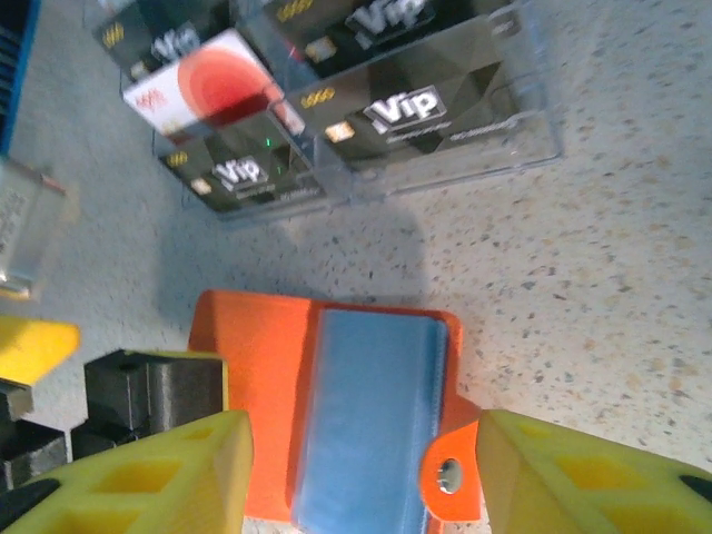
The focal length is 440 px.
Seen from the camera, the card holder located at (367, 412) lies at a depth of 17.4 cm.
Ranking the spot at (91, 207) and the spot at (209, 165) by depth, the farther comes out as the spot at (91, 207).
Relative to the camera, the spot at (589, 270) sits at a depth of 15.6 cm.
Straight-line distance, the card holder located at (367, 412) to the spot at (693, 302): 11.9 cm.
